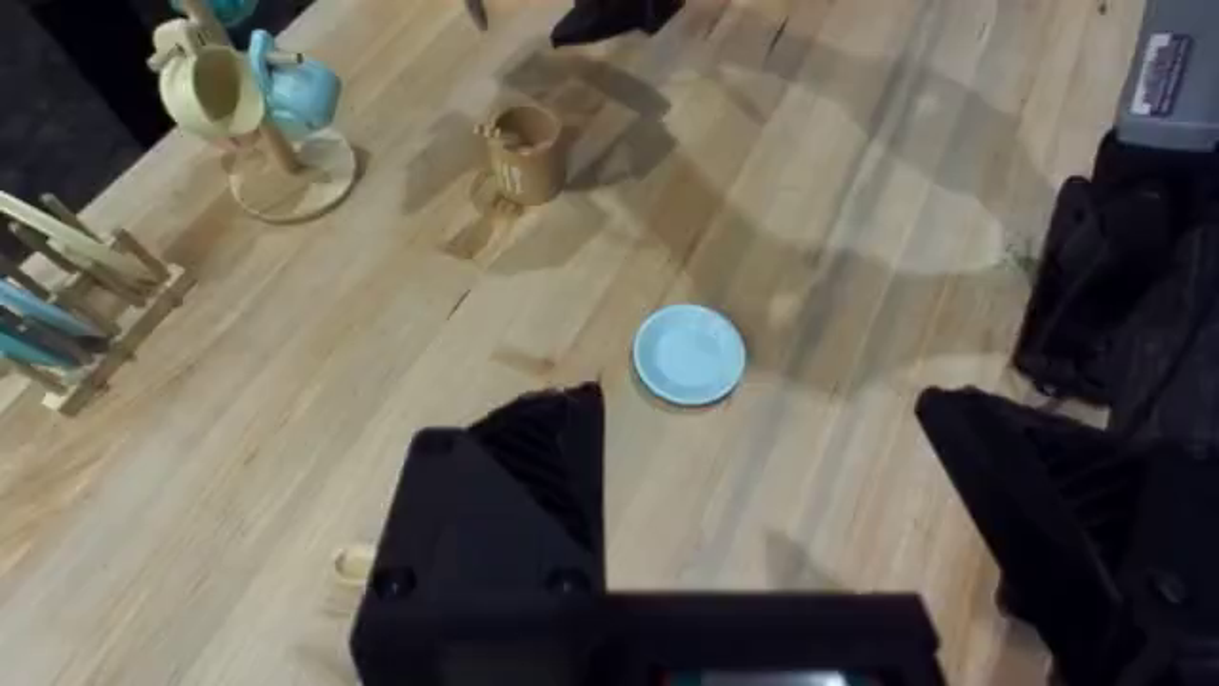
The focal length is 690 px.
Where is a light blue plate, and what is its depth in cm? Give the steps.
Position in the image: (688, 353)
Endpoints: (633, 355), (745, 355)
Size in pixels = 745 - 633 = 112 px
Real size ≈ 8.0 cm
Distance = focal length · real size / size in pixels = 690 · 8.0 / 112 = 49.3 cm
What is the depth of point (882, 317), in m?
0.519
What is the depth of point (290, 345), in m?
0.503
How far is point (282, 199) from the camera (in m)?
0.556
